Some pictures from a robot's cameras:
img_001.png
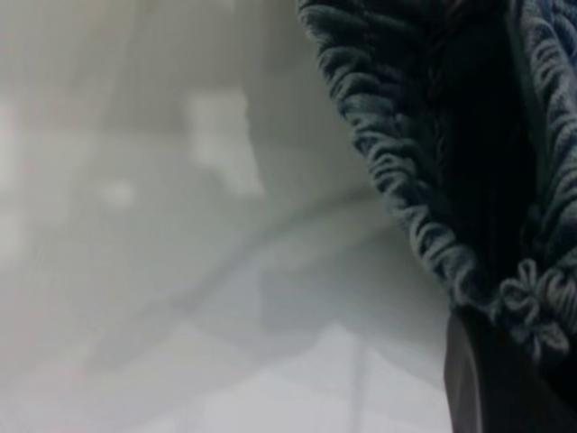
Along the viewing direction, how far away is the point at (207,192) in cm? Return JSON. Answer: {"answer_cm": 24.2}
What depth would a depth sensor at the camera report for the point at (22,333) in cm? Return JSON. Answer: {"answer_cm": 23.9}
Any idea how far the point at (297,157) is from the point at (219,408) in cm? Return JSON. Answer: {"answer_cm": 11.6}
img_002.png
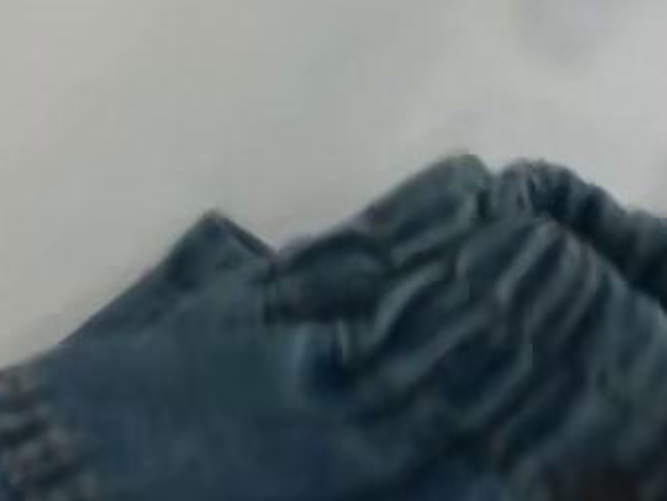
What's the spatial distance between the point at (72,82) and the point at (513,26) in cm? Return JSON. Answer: {"answer_cm": 15.3}
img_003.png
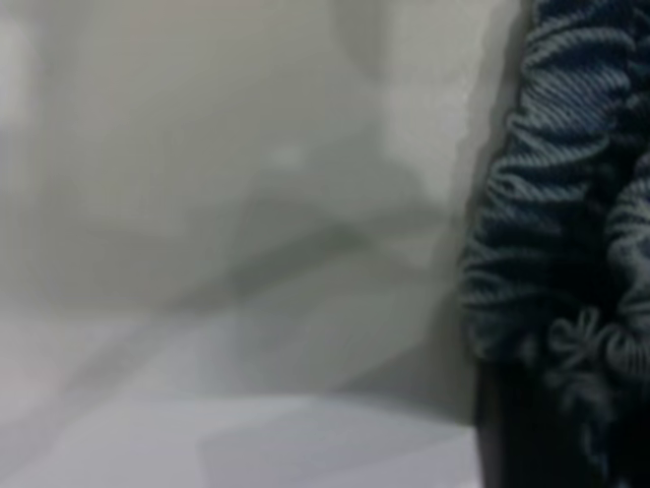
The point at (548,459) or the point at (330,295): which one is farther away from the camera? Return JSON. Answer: {"answer": "point at (330,295)"}
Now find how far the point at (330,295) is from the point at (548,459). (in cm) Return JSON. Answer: {"answer_cm": 10.8}
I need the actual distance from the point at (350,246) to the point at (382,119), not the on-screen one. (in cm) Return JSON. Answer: {"answer_cm": 3.8}
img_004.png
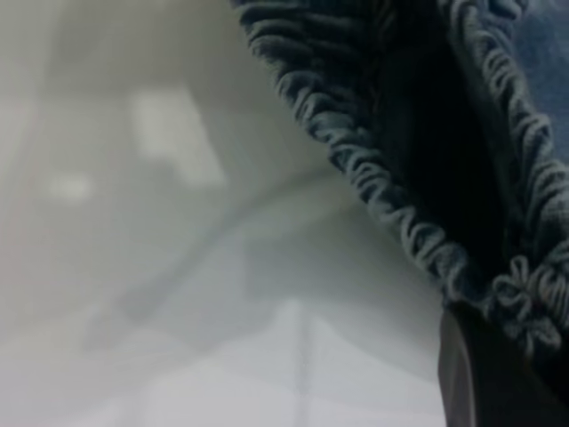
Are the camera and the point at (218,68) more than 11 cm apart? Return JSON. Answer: {"answer": true}
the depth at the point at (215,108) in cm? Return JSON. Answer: {"answer_cm": 25.4}
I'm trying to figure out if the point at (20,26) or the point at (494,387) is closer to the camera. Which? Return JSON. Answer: {"answer": "point at (494,387)"}
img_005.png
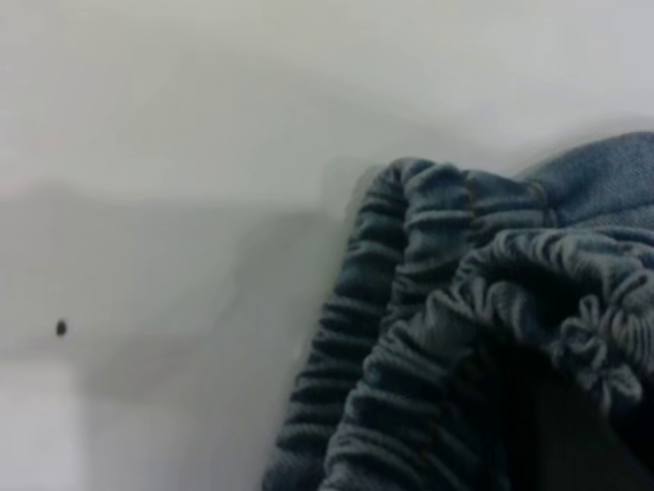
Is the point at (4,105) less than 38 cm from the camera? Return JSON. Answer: {"answer": true}
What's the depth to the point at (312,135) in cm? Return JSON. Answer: {"answer_cm": 22.7}
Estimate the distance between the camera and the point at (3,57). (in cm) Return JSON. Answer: {"answer_cm": 20.9}
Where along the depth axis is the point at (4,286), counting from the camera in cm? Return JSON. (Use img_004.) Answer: {"answer_cm": 24.0}
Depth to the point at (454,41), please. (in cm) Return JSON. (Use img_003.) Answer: {"answer_cm": 17.5}
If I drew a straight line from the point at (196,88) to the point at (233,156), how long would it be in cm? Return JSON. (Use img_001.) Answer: {"answer_cm": 3.2}
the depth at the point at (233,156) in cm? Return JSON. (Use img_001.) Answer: {"answer_cm": 24.1}
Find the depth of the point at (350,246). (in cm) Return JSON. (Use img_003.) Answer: {"answer_cm": 18.7}
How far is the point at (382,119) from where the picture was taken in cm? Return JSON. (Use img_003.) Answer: {"answer_cm": 17.8}
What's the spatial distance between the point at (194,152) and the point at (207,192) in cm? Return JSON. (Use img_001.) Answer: {"answer_cm": 1.9}
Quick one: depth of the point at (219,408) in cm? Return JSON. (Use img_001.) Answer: {"answer_cm": 24.4}
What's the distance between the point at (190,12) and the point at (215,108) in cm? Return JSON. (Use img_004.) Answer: {"answer_cm": 4.5}
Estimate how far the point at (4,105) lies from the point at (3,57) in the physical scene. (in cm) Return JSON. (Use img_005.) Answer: {"answer_cm": 1.7}
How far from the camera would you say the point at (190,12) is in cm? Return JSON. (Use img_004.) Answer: {"answer_cm": 25.3}
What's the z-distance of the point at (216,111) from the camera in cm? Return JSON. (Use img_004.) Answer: {"answer_cm": 25.4}
